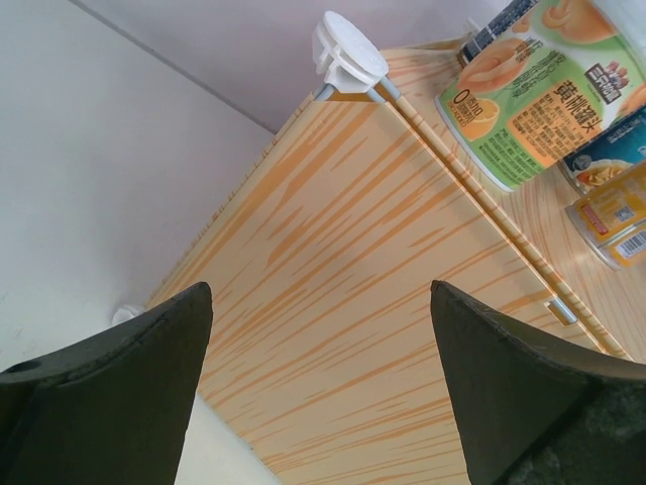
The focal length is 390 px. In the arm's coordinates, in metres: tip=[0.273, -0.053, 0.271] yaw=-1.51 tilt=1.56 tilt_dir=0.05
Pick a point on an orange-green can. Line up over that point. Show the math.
Orange-green can: at (561, 75)
Spot straight below the gripper: (118, 433)
Error right in the picture ≈ 0.066 m
Error up in the picture ≈ 0.093 m
Picture right, in the arm's axes = (cos(yaw), sin(yaw)) = (cos(-1.51), sin(-1.51)) = (0.061, -0.998)
Picture up, in the arm's axes = (-sin(yaw), cos(yaw)) = (0.998, 0.061)
Move = error right × picture right + error up × picture up = 0.066 × (0.061, -0.998) + 0.093 × (0.998, 0.061) = (0.097, -0.060) m
New position = tip + move = (0.273, -0.053) + (0.097, -0.060) = (0.370, -0.113) m
Distance to move = √(0.097² + (-0.060)²) = 0.114 m
Lined up before moving (within 0.02 m)? 0.114 ≥ 0.02, so no
